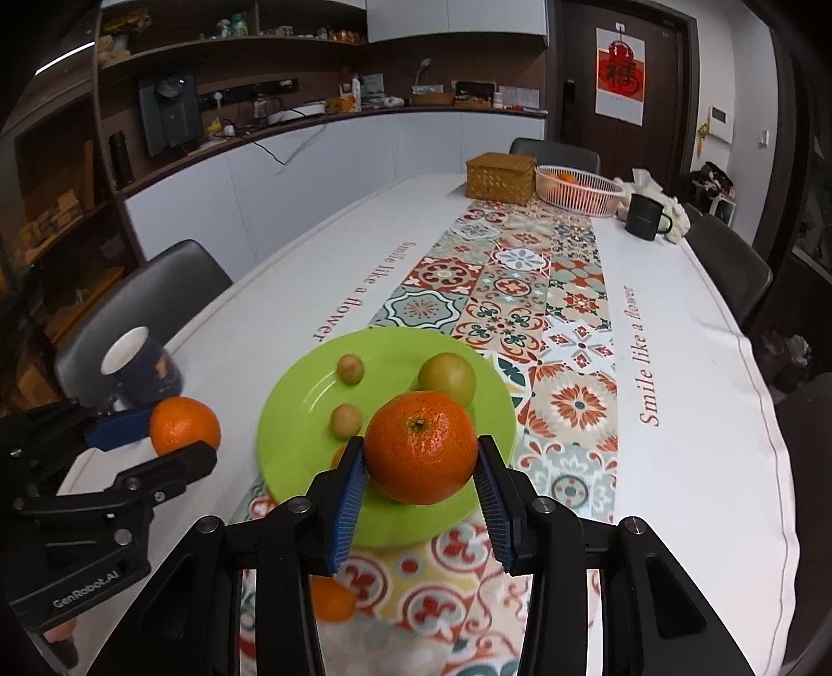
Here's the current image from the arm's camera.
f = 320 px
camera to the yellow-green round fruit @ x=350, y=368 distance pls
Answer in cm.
About 28.9 cm
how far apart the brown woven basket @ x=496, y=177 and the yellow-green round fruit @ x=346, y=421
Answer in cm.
About 67.7 cm
